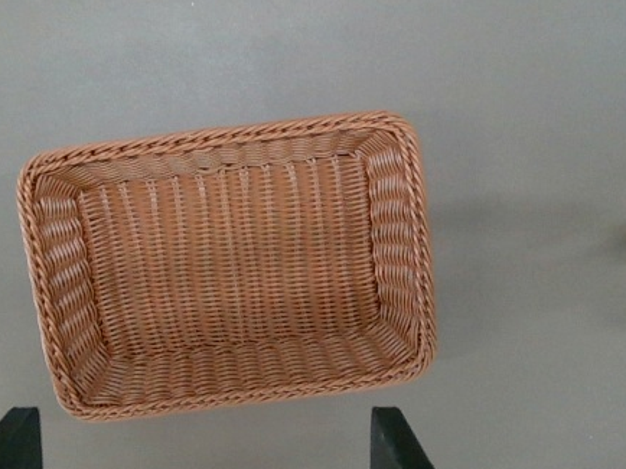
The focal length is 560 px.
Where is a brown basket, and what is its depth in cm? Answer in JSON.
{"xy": [227, 266], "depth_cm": 53.8}
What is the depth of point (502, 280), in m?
0.552
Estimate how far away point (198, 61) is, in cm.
51.8
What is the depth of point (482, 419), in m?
0.569
